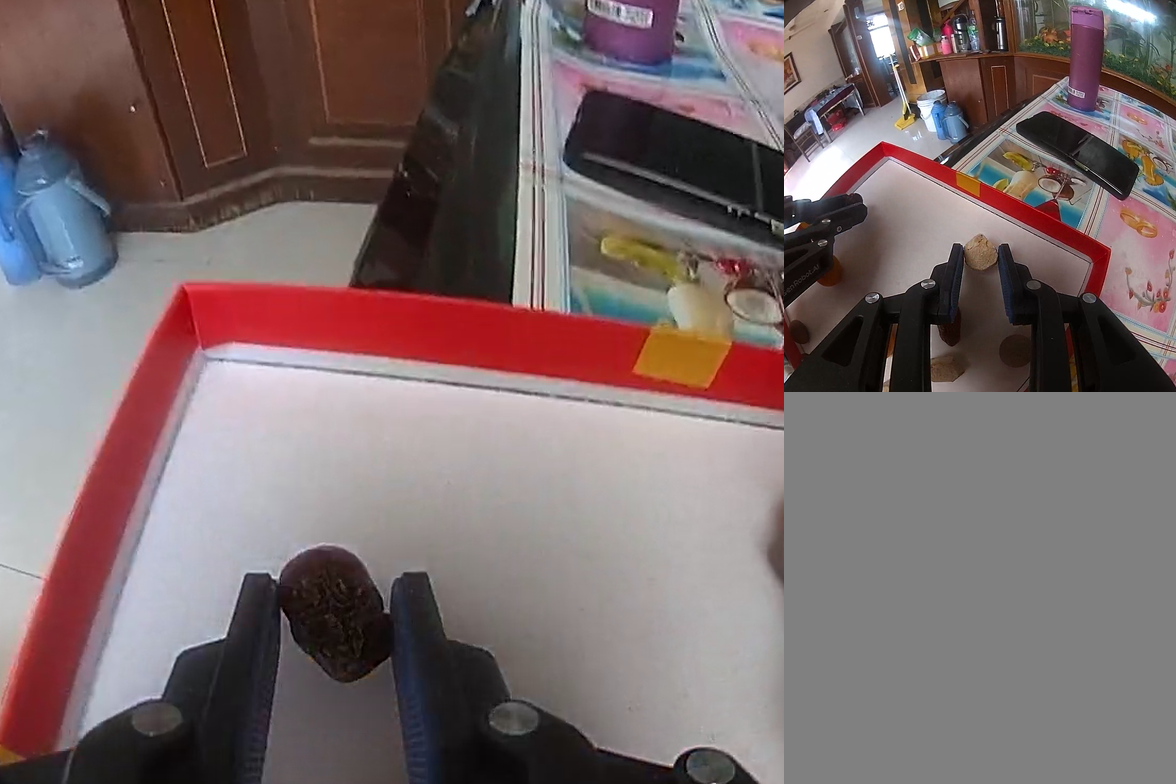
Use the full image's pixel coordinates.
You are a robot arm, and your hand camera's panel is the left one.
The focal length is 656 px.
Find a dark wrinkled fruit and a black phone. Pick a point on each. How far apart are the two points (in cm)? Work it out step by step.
Dark wrinkled fruit: at (334, 625), depth ≈ 11.4 cm
Black phone: at (736, 187), depth ≈ 22.8 cm
Offset across the image ≈ 22.1 cm
Depth offset = 22.8 - 11.4 = 11.4 cm
Total distance = sqrt(offset across the image^2 + depth offset^2) = sqrt(22.1^2 + 11.4^2) = 24.9 cm
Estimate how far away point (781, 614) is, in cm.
13.1
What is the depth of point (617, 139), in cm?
25.0
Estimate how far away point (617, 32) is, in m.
0.326
